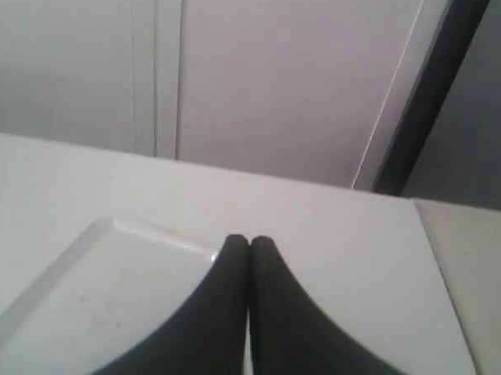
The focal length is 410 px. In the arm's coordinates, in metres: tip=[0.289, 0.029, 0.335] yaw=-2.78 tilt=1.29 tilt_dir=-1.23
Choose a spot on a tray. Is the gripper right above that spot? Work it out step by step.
Tray: at (83, 282)
Going straight down, the gripper lands: below the image
Error right in the image ≈ -0.158 m
Error up in the image ≈ 0.229 m
Image right, in the arm's axes = (cos(yaw), sin(yaw)) = (cos(-2.78), sin(-2.78)) = (-0.935, -0.354)
Image up, in the arm's axes = (-sin(yaw), cos(yaw)) = (0.354, -0.935)
Move = error right × image right + error up × image up = -0.158 × (-0.935, -0.354) + 0.229 × (0.354, -0.935) = (0.229, -0.158) m
Target = tip + move = (0.289, 0.029) + (0.229, -0.158) = (0.518, -0.129) m
Distance to move = √(0.229² + (-0.158)²) = 0.278 m
Lined up (within 0.02 m)? 0.278 ≥ 0.02, so no
